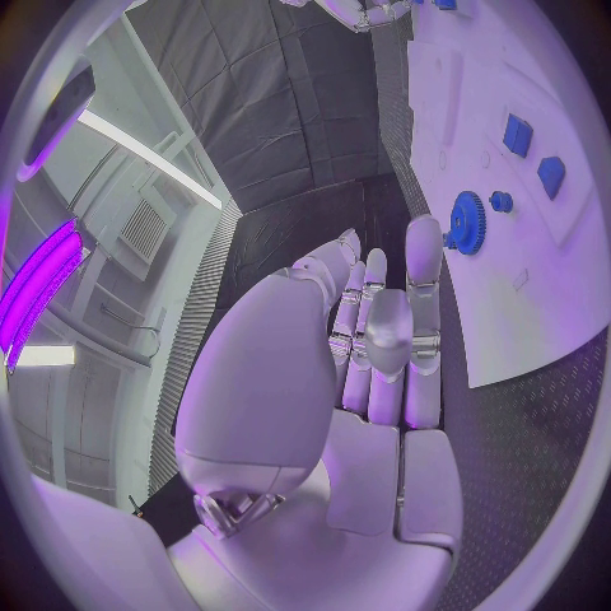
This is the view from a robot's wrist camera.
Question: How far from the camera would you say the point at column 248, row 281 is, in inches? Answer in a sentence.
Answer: The point at column 248, row 281 sits about 40.4 inches away.

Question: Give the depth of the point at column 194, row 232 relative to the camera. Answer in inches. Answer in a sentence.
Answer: I'd say 59.5 inches.

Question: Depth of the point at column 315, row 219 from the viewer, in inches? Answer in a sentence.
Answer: Its depth is about 40.2 inches.

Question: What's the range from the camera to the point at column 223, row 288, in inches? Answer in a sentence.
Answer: I'd say 42.9 inches.

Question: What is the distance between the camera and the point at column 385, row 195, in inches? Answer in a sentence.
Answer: The camera is 35.4 inches from the point at column 385, row 195.

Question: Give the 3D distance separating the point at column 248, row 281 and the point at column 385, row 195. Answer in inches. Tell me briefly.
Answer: Close to 36.8 inches.

